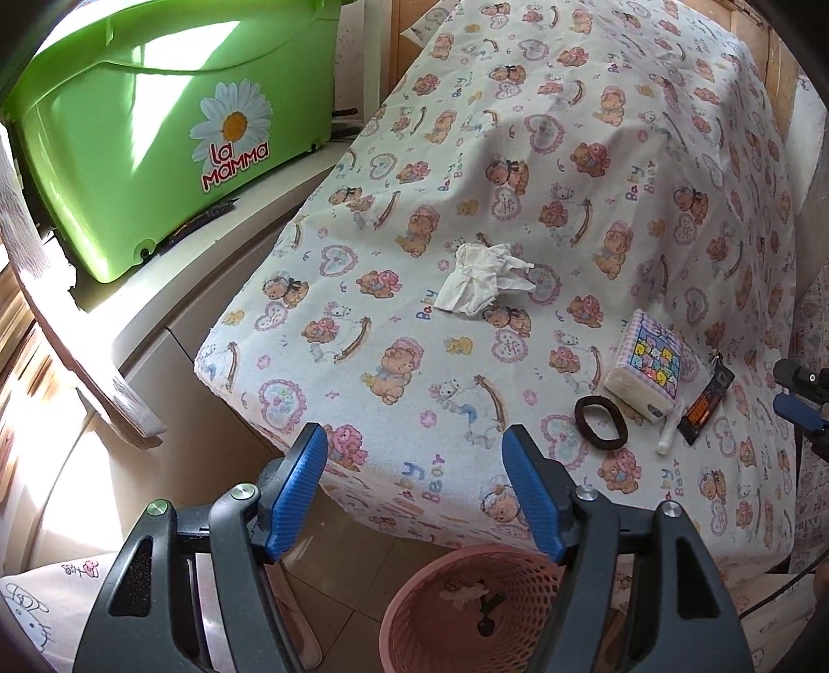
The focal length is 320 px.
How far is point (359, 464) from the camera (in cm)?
15.8
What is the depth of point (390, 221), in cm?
25.2
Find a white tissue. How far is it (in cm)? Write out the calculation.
Location: (485, 269)
Opposite edges: (446, 279), (528, 280)
Size in pixels = √((528 - 446)² + (280 - 279)²) = 82 px
Real size ≈ 6.2 cm
Distance from the camera = focal length · real size / size in pixels = 320 · 6.2 / 82 = 24.2 cm
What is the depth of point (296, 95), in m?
0.29
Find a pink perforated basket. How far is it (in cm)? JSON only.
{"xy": [418, 613], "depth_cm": 39.0}
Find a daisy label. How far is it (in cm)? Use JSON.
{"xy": [234, 134], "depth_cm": 24.5}
